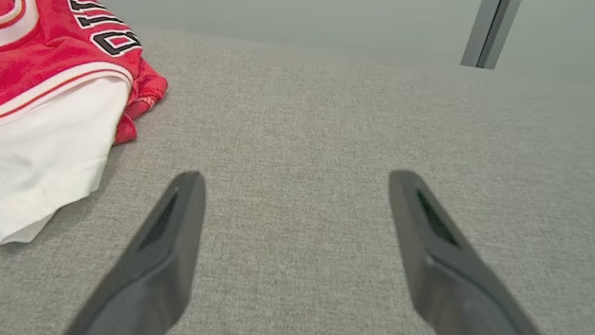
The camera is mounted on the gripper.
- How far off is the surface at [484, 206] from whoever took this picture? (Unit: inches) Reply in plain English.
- It's about 11.0 inches away.
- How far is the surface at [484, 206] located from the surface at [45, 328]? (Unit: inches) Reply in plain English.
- Around 9.3 inches, point to point.
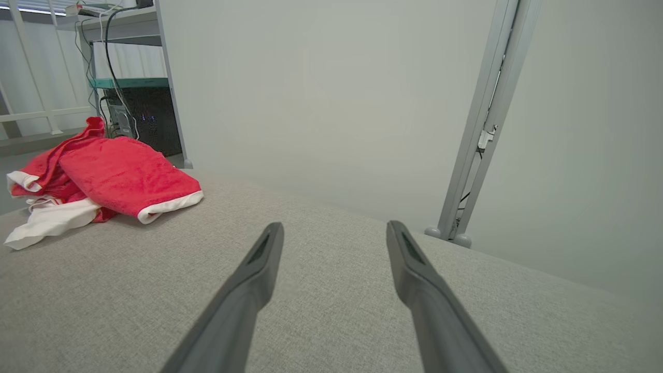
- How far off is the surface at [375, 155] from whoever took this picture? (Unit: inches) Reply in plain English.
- It's about 26.4 inches away.
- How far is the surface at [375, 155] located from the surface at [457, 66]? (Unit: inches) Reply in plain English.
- Around 10.2 inches, point to point.
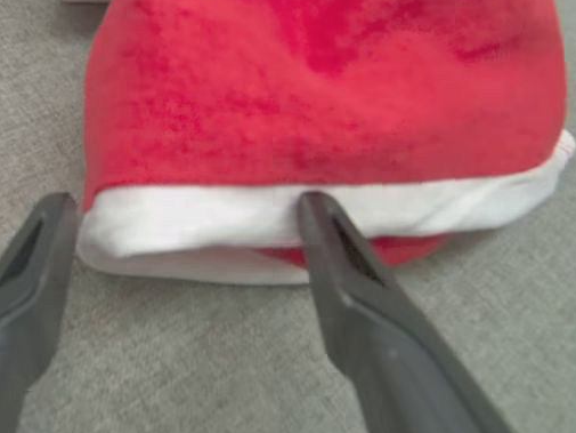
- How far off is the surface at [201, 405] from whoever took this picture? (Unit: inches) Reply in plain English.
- It's about 4.3 inches away.
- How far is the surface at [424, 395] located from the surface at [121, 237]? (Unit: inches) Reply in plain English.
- Around 2.1 inches, point to point.
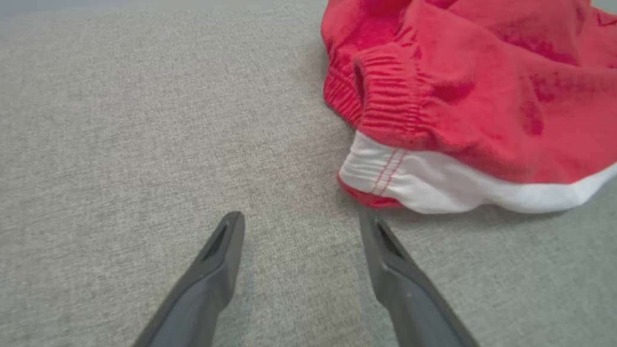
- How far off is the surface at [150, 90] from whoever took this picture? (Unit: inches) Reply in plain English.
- It's about 6.9 inches away.
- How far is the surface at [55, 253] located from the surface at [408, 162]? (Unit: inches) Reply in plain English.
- Around 5.5 inches, point to point.
